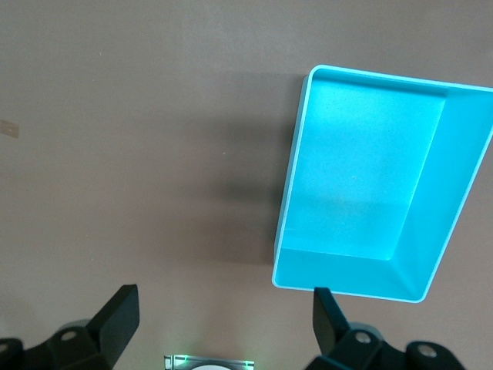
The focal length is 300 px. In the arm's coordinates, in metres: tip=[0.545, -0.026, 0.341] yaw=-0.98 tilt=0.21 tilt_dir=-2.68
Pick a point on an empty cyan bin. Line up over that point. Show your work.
Empty cyan bin: at (432, 231)
Spot straight below the gripper: (245, 156)
Error right in the image ≈ 0.283 m
Error up in the image ≈ -0.100 m
Image right, in the arm's axes = (cos(yaw), sin(yaw)) = (cos(-0.98), sin(-0.98)) = (0.557, -0.830)
Image up, in the arm's axes = (-sin(yaw), cos(yaw)) = (0.830, 0.557)
Move = error right × image right + error up × image up = 0.283 × (0.557, -0.830) + (-0.100) × (0.830, 0.557) = (0.075, -0.291) m
Target = tip + move = (0.545, -0.026) + (0.075, -0.291) = (0.620, -0.317) m
Distance to move = √(0.075² + (-0.291)²) = 0.301 m
Already lined up (within 0.02 m)? 0.301 ≥ 0.02, so no
